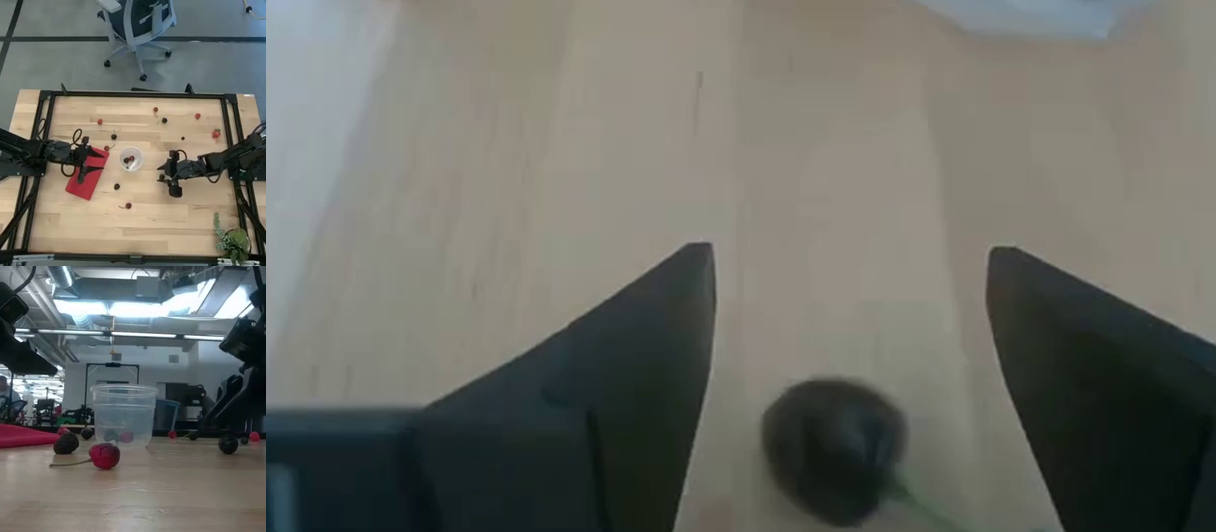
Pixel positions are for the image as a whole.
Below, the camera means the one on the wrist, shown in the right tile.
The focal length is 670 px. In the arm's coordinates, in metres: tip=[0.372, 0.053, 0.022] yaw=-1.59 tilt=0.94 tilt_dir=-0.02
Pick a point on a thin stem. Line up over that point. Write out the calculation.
Thin stem: at (931, 510)
Spot straight below the gripper: (847, 363)
Error right in the picture ≈ 0.016 m
Error up in the picture ≈ -0.028 m
Picture right, in the arm's axes = (cos(yaw), sin(yaw)) = (cos(-1.59), sin(-1.59)) = (-0.019, -1.000)
Picture up, in the arm's axes = (-sin(yaw), cos(yaw)) = (1.000, -0.019)
Move = error right × picture right + error up × picture up = 0.016 × (-0.019, -1.000) + (-0.028) × (1.000, -0.019) = (-0.028, -0.015) m
Target = tip + move = (0.372, 0.053) + (-0.028, -0.015) = (0.344, 0.038) m
Distance to move = √((-0.028)² + (-0.015)²) = 0.032 m
Lined up before moving (within 0.02 m)? 0.032 ≥ 0.02, so no
